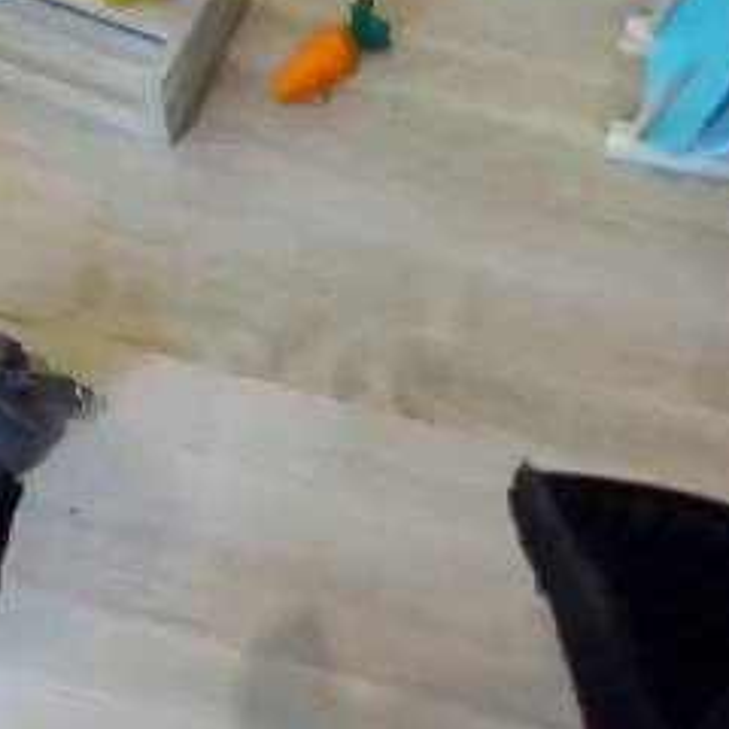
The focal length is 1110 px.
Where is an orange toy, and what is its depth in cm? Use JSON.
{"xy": [332, 53], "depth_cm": 62.5}
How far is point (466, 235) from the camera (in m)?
0.62
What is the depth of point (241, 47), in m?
0.65
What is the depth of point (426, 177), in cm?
62.8
